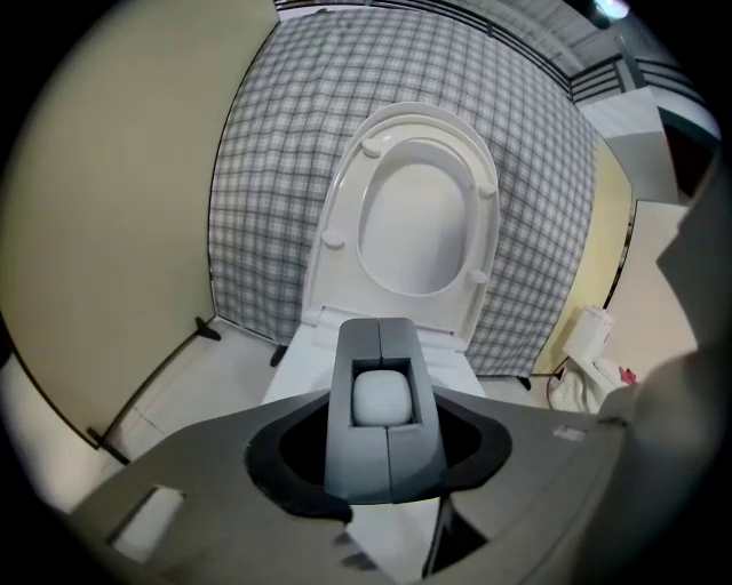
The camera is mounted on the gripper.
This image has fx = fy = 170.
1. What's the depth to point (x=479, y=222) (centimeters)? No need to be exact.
30 centimeters.
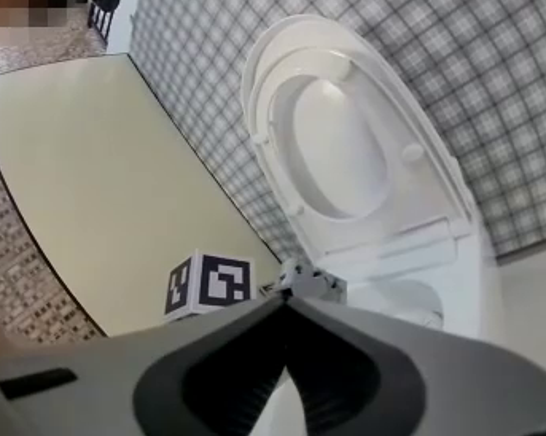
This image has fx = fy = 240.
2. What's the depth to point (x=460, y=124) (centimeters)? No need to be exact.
48 centimeters.
